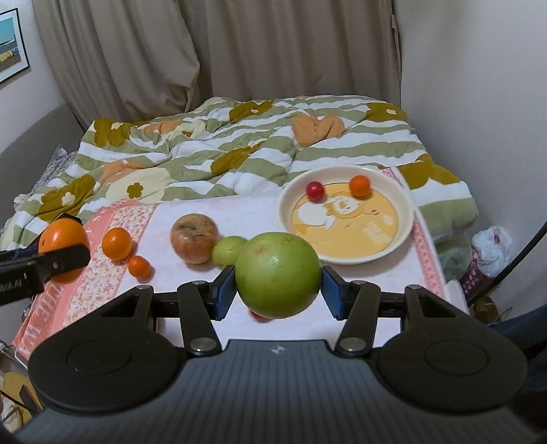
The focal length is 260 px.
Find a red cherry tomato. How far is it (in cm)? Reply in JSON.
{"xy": [314, 190], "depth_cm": 39.8}
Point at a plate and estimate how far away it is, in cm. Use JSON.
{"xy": [384, 236], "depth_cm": 33.6}
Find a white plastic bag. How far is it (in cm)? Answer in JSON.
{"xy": [492, 242], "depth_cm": 55.2}
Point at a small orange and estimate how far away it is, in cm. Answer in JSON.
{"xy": [116, 244], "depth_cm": 36.0}
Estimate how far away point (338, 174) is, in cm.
42.7
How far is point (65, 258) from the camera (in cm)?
13.6
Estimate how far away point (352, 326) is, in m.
0.066
